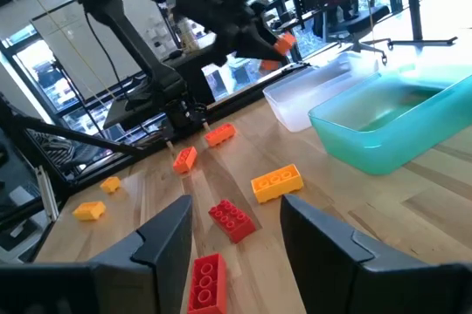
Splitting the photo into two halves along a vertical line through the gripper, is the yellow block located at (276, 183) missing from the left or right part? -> left
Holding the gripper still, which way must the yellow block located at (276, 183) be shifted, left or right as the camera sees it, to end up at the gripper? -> left
